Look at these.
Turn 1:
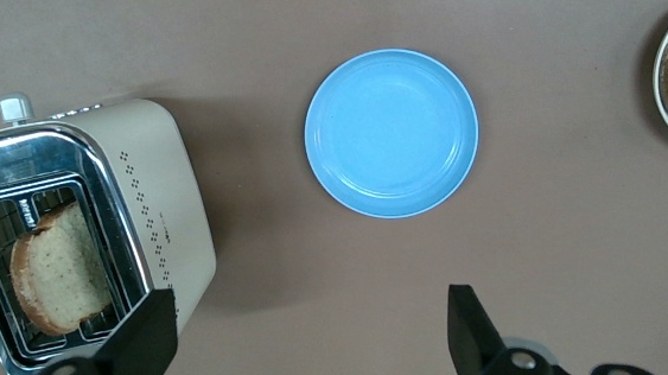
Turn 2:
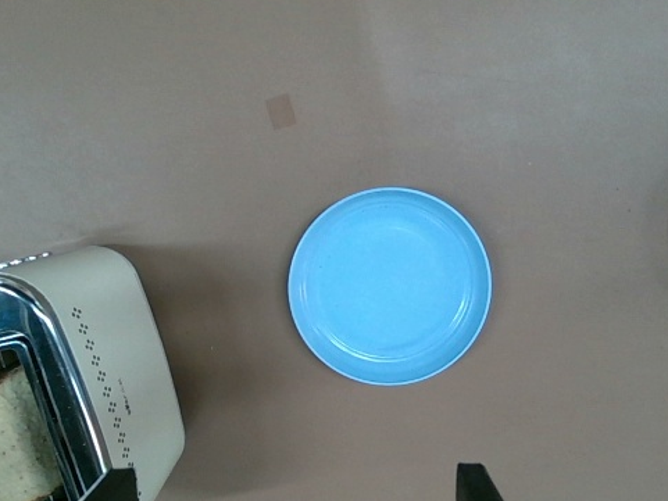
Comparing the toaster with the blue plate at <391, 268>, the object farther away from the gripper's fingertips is the blue plate.
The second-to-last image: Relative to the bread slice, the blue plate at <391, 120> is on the right in the image.
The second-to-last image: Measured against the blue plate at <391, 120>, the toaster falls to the left in the image.
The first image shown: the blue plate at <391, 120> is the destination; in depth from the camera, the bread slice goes farther
